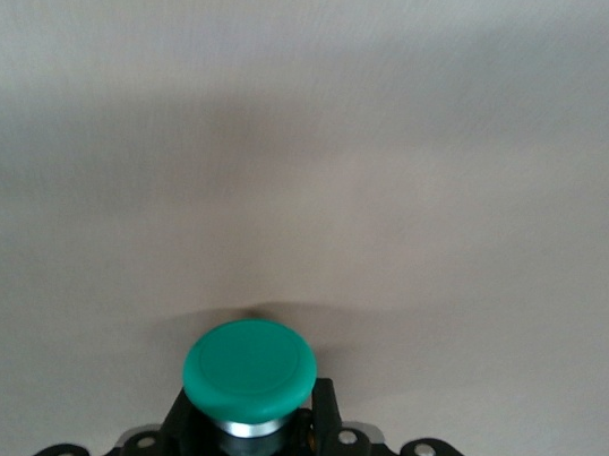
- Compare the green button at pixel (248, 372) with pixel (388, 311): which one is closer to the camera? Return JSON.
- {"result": "green button at pixel (248, 372)"}
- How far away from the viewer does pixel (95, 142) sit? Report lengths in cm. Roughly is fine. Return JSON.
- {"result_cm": 13}
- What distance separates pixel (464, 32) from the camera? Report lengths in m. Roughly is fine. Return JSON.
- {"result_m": 0.13}
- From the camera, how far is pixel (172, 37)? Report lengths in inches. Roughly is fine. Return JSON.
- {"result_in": 5}
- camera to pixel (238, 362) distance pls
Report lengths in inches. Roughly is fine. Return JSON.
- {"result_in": 5}
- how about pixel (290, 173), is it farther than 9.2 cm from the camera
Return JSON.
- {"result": true}
